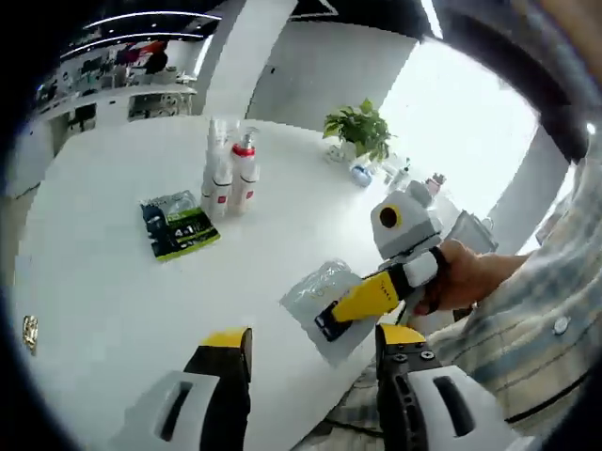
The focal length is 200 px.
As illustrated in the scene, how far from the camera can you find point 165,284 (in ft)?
0.696

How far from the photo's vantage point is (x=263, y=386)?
7.17 inches

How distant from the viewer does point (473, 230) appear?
88.4 centimetres

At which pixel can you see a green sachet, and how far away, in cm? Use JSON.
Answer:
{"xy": [179, 225], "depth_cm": 28.7}

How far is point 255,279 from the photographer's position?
29.1cm

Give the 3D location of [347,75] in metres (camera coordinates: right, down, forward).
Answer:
(0.492, -2.132, 1.920)

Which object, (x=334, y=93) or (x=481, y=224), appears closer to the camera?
(x=481, y=224)

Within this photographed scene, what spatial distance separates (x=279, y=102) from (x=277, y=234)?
10.051ft

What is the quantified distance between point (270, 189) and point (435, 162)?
6.997ft

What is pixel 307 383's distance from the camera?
0.205m

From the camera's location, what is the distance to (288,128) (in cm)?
115.9

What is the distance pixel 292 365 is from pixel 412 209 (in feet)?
0.773

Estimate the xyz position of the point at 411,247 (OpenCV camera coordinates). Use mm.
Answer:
(110, 10, 196)

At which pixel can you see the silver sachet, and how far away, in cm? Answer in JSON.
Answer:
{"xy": [324, 299], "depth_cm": 12.6}

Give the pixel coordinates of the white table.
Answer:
[102,282]

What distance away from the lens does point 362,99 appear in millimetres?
1973

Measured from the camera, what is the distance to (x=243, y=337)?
89 millimetres

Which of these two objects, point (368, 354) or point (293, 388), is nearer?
point (293, 388)

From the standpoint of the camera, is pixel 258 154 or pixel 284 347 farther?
pixel 258 154

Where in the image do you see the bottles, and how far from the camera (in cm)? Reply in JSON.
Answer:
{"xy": [229, 178], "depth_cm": 29.1}

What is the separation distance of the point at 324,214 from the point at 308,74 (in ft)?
9.294
